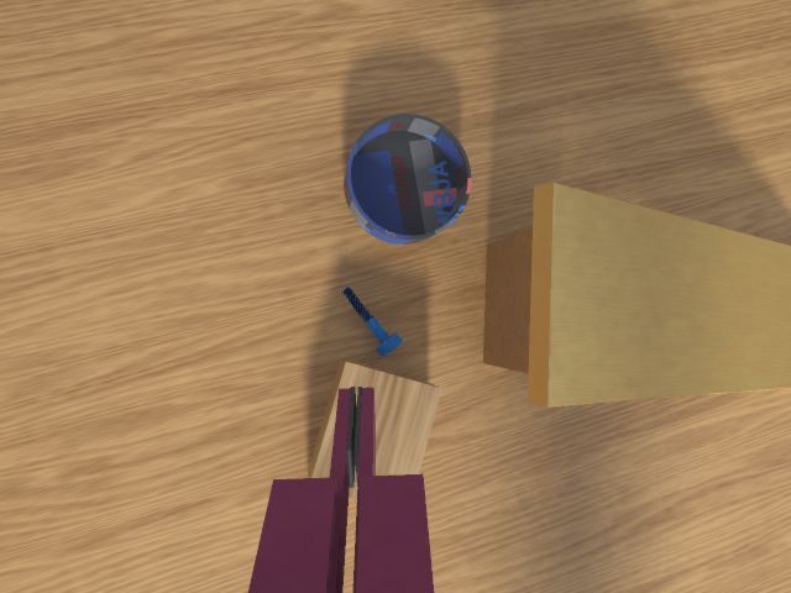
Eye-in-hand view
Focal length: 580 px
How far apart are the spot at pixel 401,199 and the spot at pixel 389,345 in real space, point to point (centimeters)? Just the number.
8.1
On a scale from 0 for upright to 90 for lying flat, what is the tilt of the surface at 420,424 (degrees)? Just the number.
90
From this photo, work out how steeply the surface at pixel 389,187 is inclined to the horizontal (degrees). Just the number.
0
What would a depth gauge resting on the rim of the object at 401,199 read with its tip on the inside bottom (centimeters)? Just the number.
2.1
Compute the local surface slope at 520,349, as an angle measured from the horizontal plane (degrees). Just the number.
90
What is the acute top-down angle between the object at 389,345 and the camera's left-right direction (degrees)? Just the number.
51
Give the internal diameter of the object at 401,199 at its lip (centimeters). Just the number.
6.2
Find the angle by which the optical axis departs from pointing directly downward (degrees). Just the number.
10
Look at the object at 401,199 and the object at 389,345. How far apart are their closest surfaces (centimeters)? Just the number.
3.1
